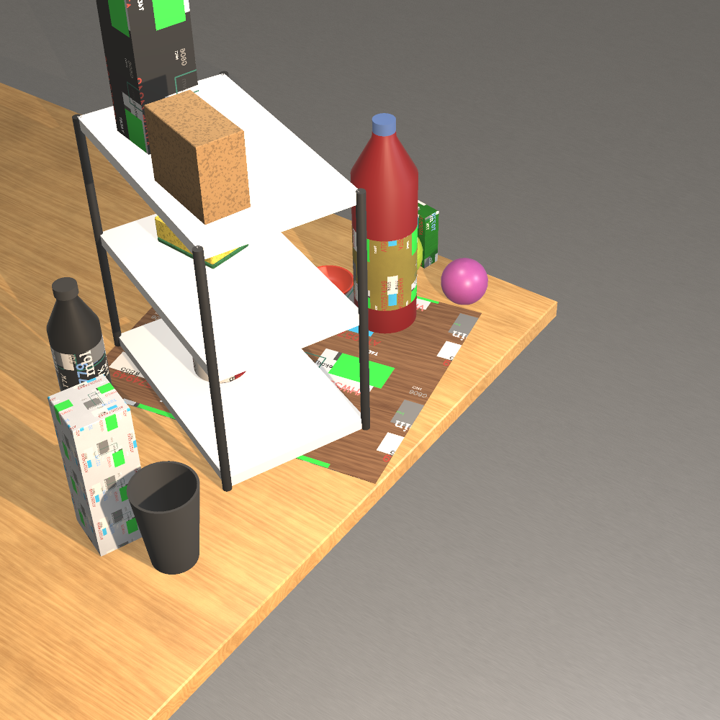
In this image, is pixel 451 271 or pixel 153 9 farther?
pixel 451 271

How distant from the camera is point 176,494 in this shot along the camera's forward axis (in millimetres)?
1427

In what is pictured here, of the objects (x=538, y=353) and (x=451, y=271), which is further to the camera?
(x=538, y=353)

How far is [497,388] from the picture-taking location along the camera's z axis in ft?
8.971

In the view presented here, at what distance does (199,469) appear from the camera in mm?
1554

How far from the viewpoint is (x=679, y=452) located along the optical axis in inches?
101.35

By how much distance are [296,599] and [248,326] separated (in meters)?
0.961

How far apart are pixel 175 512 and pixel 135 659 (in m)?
0.161

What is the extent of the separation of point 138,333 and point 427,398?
412mm

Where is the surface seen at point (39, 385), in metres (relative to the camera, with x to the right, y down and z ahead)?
(-0.427, 0.034, 1.679)

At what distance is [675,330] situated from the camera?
9.428 ft

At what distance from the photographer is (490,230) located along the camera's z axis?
319.5 cm

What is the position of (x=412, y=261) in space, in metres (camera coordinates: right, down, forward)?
(0.070, -0.133, 1.691)

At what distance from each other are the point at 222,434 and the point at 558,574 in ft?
3.499

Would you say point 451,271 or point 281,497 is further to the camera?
point 451,271

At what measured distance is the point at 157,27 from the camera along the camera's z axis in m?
1.362

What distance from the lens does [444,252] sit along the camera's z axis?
312.4cm

